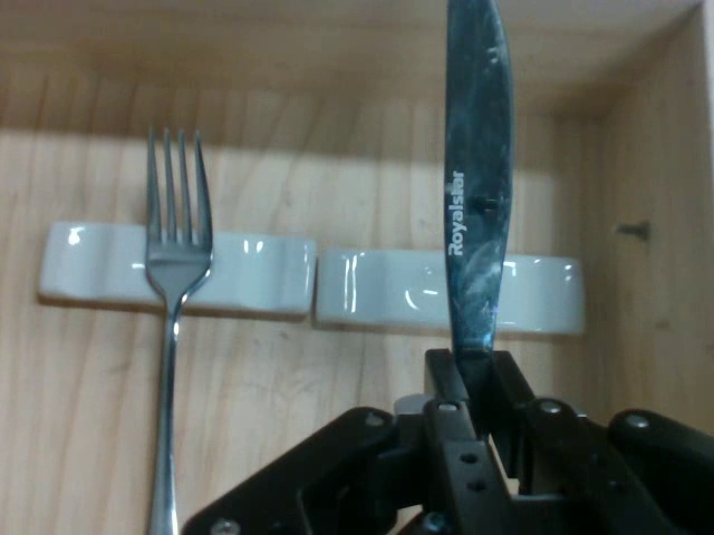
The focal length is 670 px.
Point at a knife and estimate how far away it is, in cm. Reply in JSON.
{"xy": [480, 88], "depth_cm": 17.4}
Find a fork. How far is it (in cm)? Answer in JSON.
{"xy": [180, 256], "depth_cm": 28.7}
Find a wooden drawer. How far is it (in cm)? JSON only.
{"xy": [314, 97], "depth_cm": 32.1}
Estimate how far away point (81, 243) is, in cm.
28.9
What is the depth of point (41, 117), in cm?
31.4
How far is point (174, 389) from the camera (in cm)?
28.4
